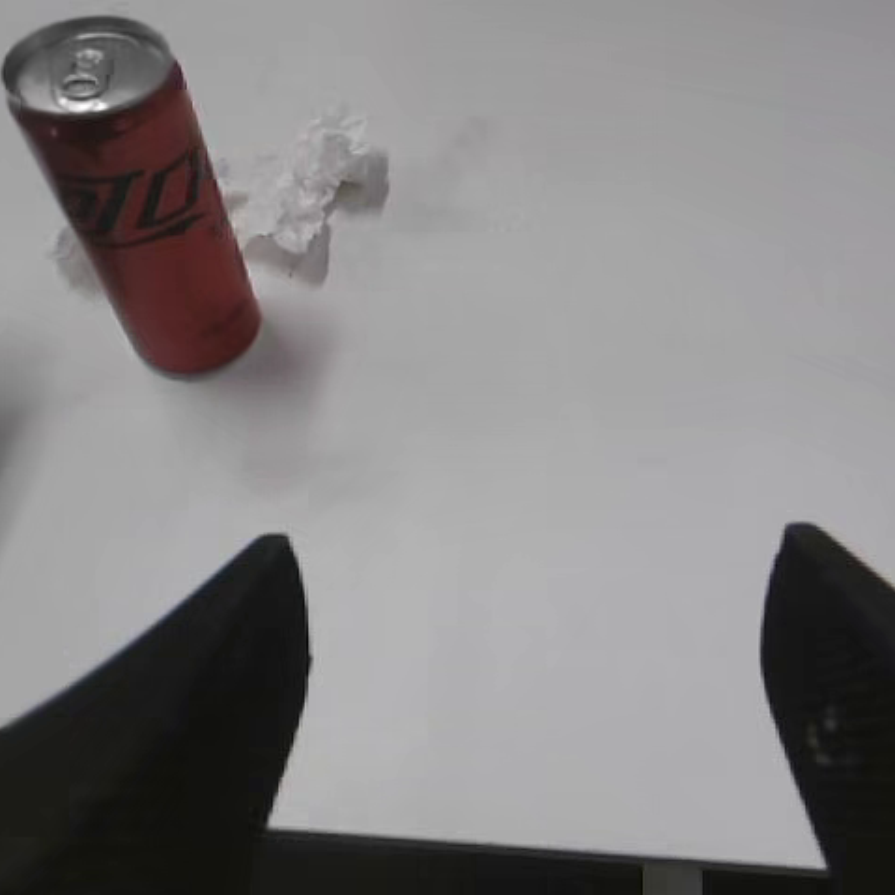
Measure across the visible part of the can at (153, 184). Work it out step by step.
Actual size ≈ 5.4 cm
Edges: (73, 227), (207, 157)
Size in the image = sqrt((207 - 73)^2 + (227 - 157)^2) = 151 px
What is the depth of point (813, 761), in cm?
10.6
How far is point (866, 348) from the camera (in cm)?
43.7
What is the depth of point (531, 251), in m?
0.462
